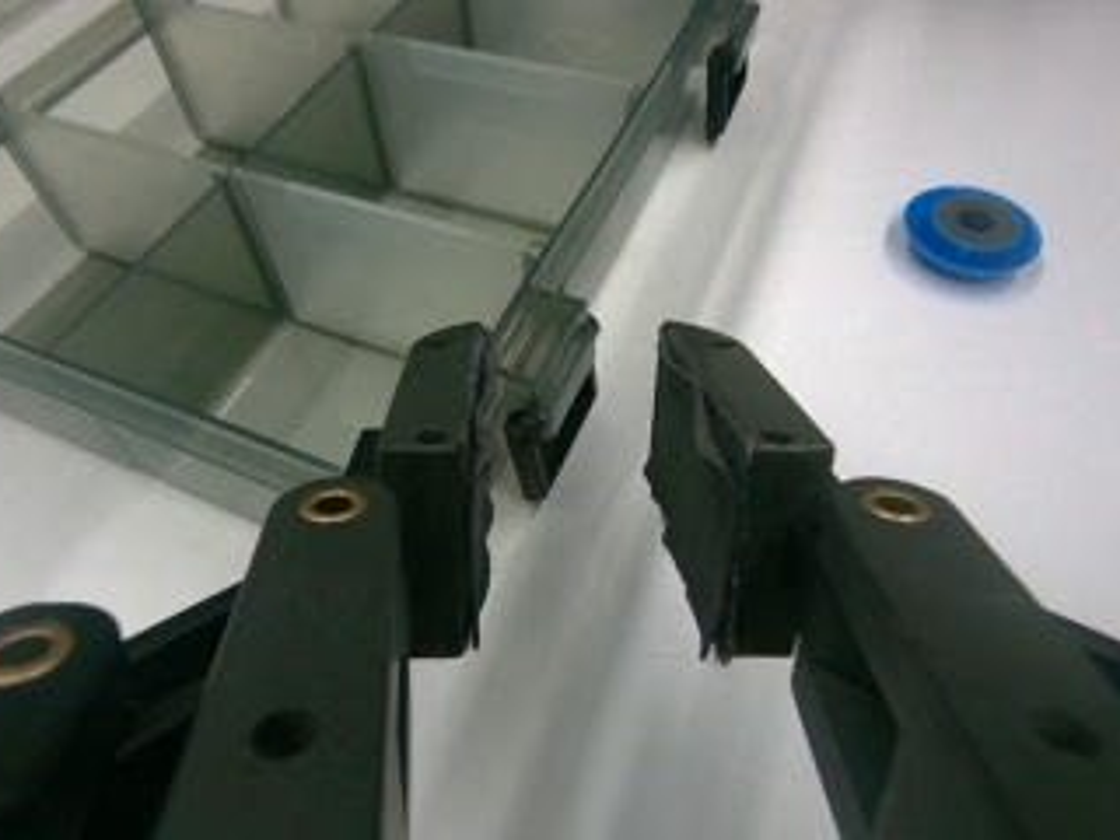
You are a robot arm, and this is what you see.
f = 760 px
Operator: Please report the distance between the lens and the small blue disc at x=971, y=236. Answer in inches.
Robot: about 6.6 in
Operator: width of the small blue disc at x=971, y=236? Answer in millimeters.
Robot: about 28 mm
